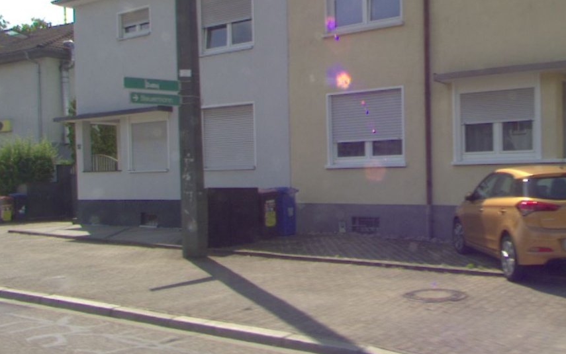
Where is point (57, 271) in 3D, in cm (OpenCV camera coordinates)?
(-352, 146, 1112)

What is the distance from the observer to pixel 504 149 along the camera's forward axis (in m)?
12.3

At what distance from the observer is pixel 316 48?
15191 millimetres

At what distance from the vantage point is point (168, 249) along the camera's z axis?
13.6 meters

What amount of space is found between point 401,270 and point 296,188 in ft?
18.6

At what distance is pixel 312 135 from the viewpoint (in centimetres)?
1532

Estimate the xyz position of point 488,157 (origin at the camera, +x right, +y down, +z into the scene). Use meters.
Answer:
(4.07, -0.38, 12.43)

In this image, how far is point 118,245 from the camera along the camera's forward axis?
48.6 ft

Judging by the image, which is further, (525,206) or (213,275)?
(213,275)

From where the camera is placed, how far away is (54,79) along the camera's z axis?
31011 millimetres

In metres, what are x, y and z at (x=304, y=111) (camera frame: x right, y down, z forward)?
(0.54, -1.49, 15.47)

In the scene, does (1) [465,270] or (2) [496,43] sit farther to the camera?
(2) [496,43]

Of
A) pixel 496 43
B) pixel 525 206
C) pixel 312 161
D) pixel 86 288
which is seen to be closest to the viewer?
pixel 525 206

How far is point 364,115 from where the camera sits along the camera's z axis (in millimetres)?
14434

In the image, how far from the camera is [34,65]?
31.5m

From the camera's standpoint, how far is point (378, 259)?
34.7ft

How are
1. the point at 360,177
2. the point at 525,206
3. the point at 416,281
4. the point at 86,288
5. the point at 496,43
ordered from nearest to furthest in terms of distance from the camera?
the point at 525,206, the point at 416,281, the point at 86,288, the point at 496,43, the point at 360,177

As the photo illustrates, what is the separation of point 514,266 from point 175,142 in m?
12.0

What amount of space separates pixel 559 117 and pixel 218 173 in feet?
29.8

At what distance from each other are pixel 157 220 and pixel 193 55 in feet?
26.9

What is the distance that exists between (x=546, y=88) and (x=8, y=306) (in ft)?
30.4

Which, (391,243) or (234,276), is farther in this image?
(391,243)

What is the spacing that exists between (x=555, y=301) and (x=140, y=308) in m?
4.86
